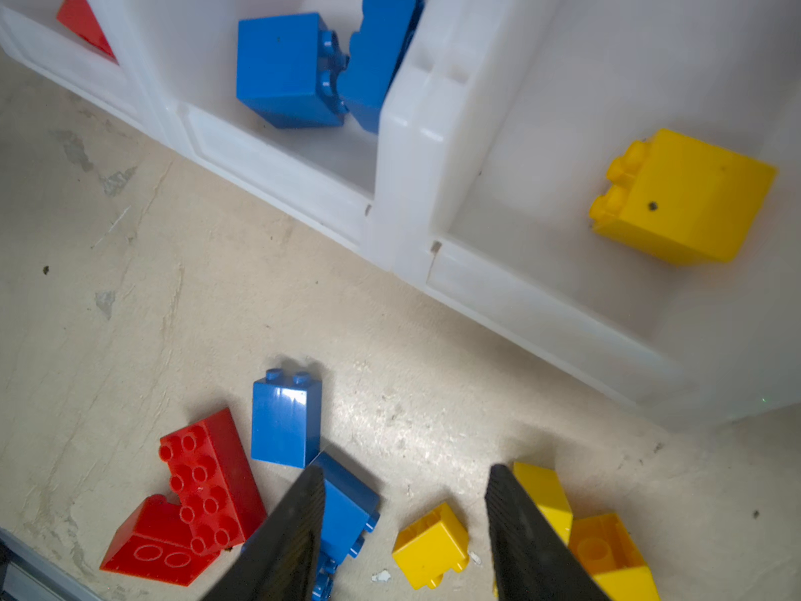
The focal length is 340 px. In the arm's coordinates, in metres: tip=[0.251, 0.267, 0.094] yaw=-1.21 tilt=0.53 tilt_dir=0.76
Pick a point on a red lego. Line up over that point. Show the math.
Red lego: pixel (203, 452)
Going straight down, the gripper lands at: (438, 404)
Error right in the picture ≈ -0.124 m
Error up in the picture ≈ -0.026 m
Picture right, in the arm's axes = (cos(yaw), sin(yaw)) = (cos(-1.21), sin(-1.21)) = (0.353, -0.936)
Picture up, in the arm's axes = (-sin(yaw), cos(yaw)) = (0.936, 0.353)
Move = error right * picture right + error up * picture up = -0.124 * (0.353, -0.936) + (-0.026) * (0.936, 0.353) = (-0.068, 0.107) m
Target = tip + move = (0.251, 0.267) + (-0.068, 0.107) = (0.183, 0.374) m
Distance to move = sqrt((-0.068)^2 + 0.107^2) = 0.127 m
Lined up already (within 0.02 m)? 0.127 >= 0.02, so no
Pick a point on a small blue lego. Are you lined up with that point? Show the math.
Small blue lego: pixel (286, 407)
Going straight down, the gripper lands at: (438, 404)
Error right in the picture ≈ -0.075 m
Error up in the picture ≈ -0.001 m
Picture right, in the arm's axes = (cos(yaw), sin(yaw)) = (cos(-1.21), sin(-1.21)) = (0.353, -0.936)
Picture up, in the arm's axes = (-sin(yaw), cos(yaw)) = (0.936, 0.353)
Move = error right * picture right + error up * picture up = -0.075 * (0.353, -0.936) + (-0.001) * (0.936, 0.353) = (-0.027, 0.070) m
Target = tip + move = (0.251, 0.267) + (-0.027, 0.070) = (0.224, 0.337) m
Distance to move = sqrt((-0.027)^2 + 0.070^2) = 0.075 m
Lined up (within 0.02 m)? 0.075 >= 0.02, so no
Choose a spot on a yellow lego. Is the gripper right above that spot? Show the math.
Yellow lego: pixel (680, 205)
Going straight down, the gripper lands at: (438, 404)
Error right in the picture ≈ 0.089 m
Error up in the picture ≈ 0.080 m
Picture right, in the arm's axes = (cos(yaw), sin(yaw)) = (cos(-1.21), sin(-1.21)) = (0.353, -0.936)
Picture up, in the arm's axes = (-sin(yaw), cos(yaw)) = (0.936, 0.353)
Move = error right * picture right + error up * picture up = 0.089 * (0.353, -0.936) + 0.080 * (0.936, 0.353) = (0.106, -0.055) m
Target = tip + move = (0.251, 0.267) + (0.106, -0.055) = (0.357, 0.212) m
Distance to move = sqrt(0.106^2 + (-0.055)^2) = 0.119 m
Lined up (within 0.02 m)? 0.119 >= 0.02, so no
